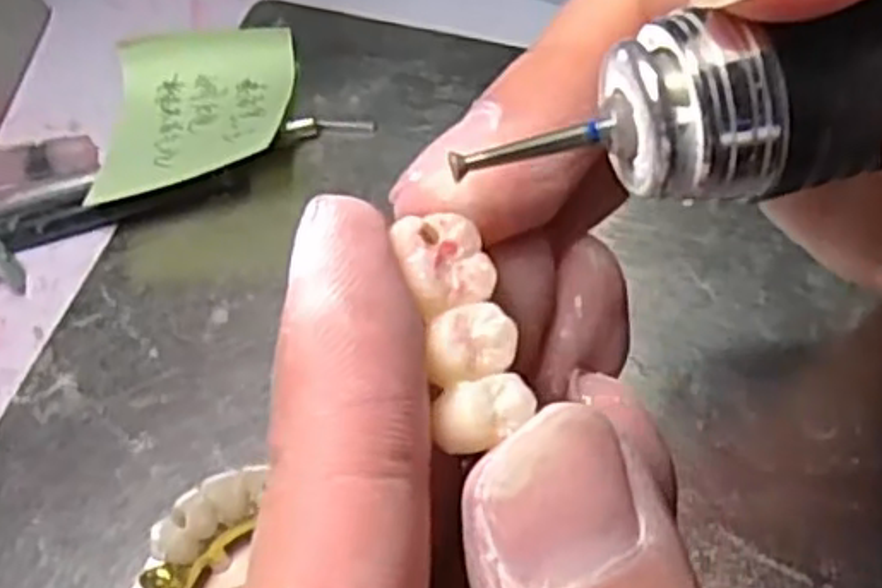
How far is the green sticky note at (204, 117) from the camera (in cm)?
27.6
